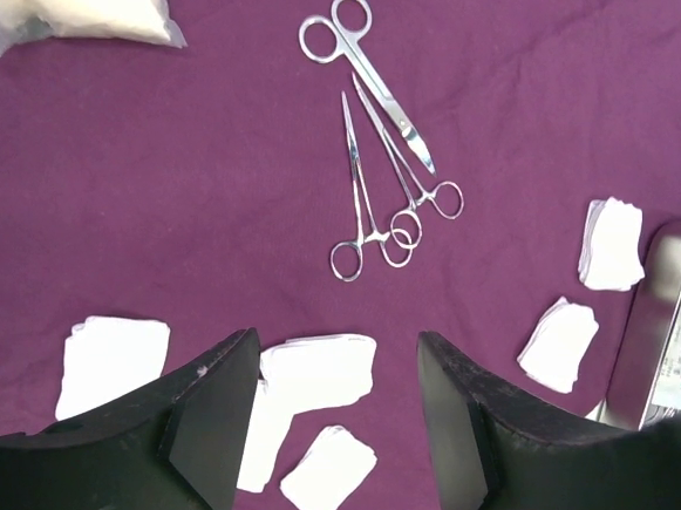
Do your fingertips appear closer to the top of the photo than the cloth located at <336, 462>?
yes
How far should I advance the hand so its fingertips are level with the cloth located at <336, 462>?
3.6 centimetres
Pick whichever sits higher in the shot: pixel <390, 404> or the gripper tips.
the gripper tips
